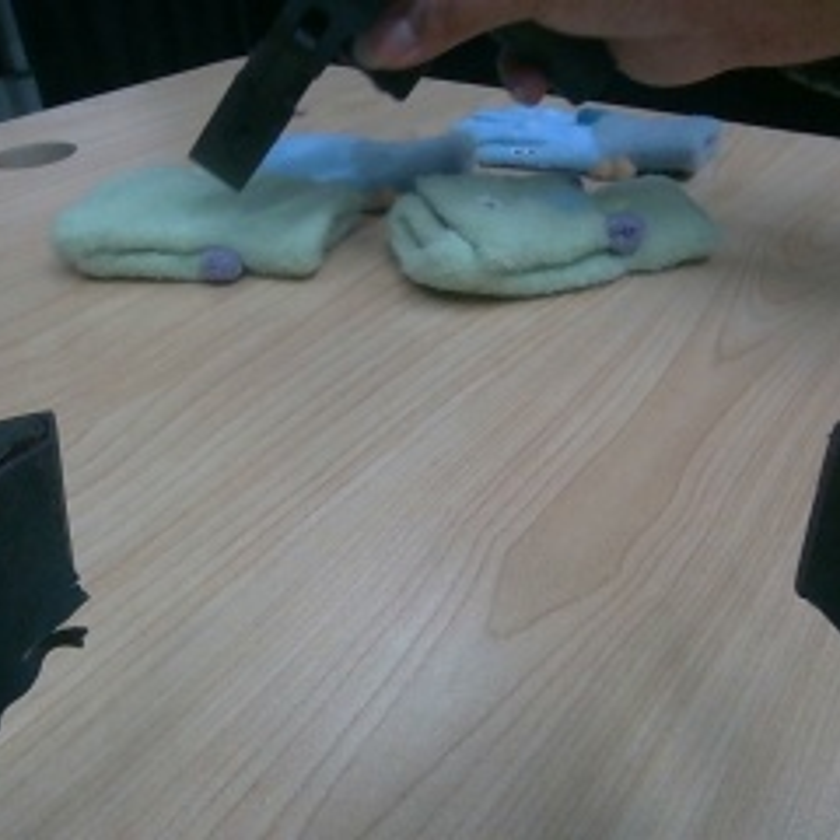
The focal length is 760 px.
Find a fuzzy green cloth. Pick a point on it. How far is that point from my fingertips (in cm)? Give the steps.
Where the fingertips would meet: at (428, 471), depth ~ 11.4 cm
Fuzzy green cloth: at (495, 236), depth ~ 25.7 cm
Forward = object depth - fingertip depth = 25.7 - 11.4 = 14.3 cm
Right of the fingertips ~ 3.5 cm
Down from the fingertips ~ -7.0 cm
Distance = sqrt(forward**2 + right**2 + down**2) = sqrt(14.3**2 + 3.5**2 + (-7.0)**2) = 16.3 cm
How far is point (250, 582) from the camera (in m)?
0.170
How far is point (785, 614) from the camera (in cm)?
15.6
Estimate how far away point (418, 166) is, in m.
0.342
